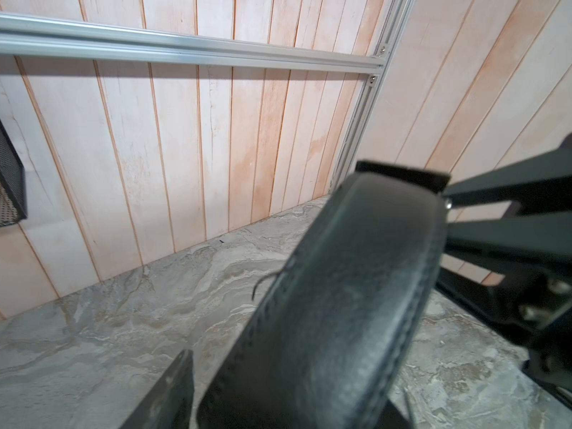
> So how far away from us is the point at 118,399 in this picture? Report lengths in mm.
301mm
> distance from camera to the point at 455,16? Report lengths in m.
0.532m
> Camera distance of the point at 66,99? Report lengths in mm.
283mm
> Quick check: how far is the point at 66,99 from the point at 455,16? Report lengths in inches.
28.0in
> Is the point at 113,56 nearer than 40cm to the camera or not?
yes
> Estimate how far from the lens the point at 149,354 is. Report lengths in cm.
34.9cm
